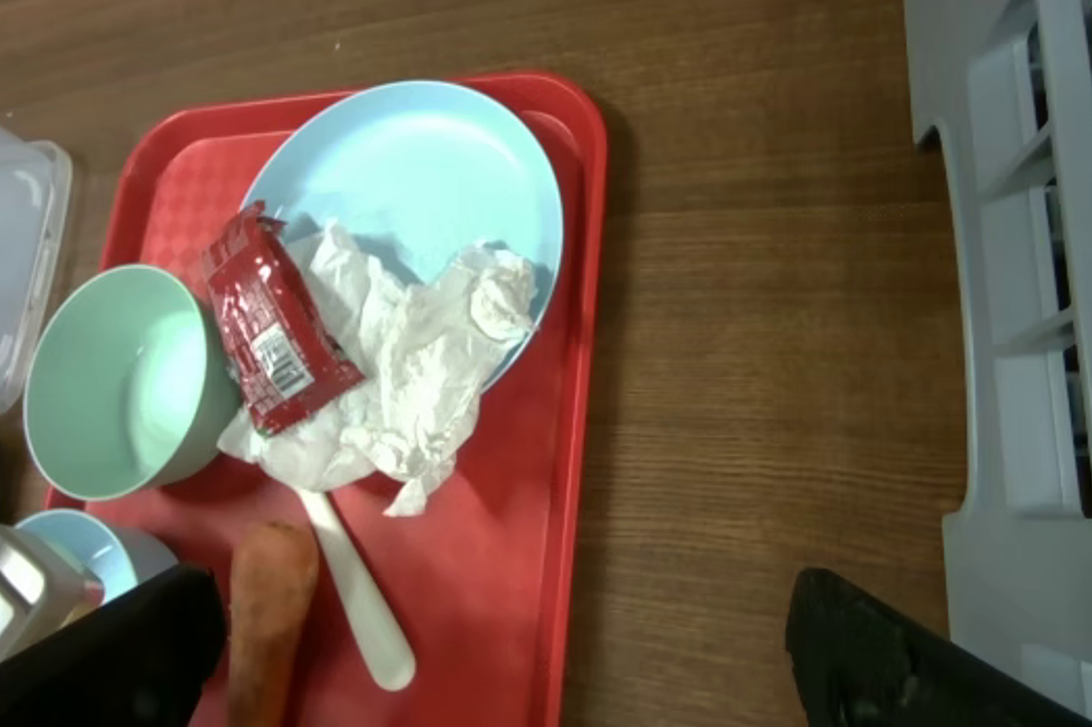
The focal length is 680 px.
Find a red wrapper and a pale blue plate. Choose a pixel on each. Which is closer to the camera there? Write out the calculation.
Red wrapper: pixel (294, 369), depth ≈ 31.0 cm
Pale blue plate: pixel (415, 163), depth ≈ 35.7 cm
Depths: 31.0 < 35.7
Closer to the camera: red wrapper
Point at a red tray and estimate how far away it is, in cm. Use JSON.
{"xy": [472, 561], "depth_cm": 30.2}
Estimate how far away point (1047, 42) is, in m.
0.18
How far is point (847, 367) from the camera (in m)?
0.27
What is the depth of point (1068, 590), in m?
0.17
